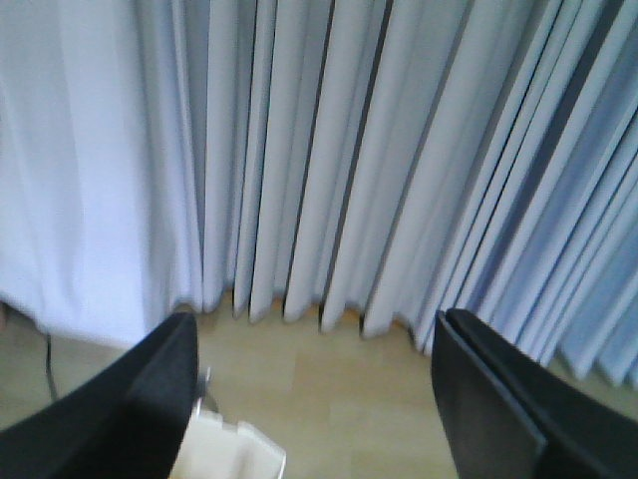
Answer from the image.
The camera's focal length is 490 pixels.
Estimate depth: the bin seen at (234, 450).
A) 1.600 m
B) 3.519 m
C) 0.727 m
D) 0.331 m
C
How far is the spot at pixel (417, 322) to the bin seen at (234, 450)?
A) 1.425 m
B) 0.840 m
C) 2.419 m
B
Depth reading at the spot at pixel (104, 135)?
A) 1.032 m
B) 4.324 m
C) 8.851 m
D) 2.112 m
A
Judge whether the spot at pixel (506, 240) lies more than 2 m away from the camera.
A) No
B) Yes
A
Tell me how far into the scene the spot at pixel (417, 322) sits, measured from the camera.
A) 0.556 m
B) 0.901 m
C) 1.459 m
C
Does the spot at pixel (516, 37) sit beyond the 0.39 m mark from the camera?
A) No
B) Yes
B
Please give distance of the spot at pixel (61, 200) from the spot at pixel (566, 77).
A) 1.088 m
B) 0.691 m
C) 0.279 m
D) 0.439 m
A
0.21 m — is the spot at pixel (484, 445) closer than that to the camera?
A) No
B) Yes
B
